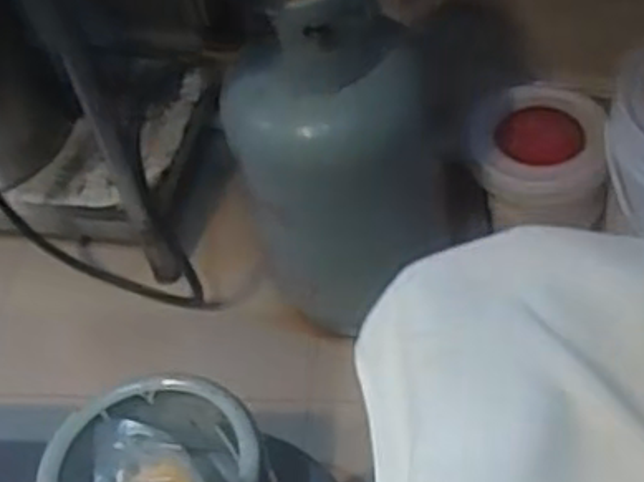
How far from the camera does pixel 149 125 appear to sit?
187.8 centimetres

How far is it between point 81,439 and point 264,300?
0.882 metres

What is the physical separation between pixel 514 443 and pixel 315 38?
34.36 inches

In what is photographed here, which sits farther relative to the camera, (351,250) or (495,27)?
(495,27)

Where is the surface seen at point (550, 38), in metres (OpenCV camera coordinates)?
(0.429, -0.377, 1.849)

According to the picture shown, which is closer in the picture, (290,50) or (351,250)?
(290,50)

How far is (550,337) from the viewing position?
22.01 inches

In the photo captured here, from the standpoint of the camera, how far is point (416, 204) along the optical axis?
152.1cm

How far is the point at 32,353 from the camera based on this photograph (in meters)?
1.999

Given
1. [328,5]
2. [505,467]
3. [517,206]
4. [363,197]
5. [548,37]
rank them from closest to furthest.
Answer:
[505,467], [328,5], [363,197], [517,206], [548,37]

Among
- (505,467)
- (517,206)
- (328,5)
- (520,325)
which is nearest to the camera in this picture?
(505,467)

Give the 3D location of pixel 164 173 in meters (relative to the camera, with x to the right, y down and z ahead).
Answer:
(-0.286, -0.122, 1.827)

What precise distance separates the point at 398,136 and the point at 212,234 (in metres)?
0.597

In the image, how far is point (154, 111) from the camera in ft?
6.162

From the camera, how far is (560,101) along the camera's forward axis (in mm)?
1663

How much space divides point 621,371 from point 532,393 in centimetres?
6.6

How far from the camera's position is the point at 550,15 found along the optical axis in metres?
1.822

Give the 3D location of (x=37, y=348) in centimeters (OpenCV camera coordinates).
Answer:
(-57.4, 21.9, 200.3)

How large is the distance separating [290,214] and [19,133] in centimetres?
69.1

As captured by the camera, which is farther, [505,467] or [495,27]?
[495,27]

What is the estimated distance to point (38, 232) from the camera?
6.127 ft

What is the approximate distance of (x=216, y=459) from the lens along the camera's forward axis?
3.129ft

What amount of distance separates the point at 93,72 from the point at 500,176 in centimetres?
66.4
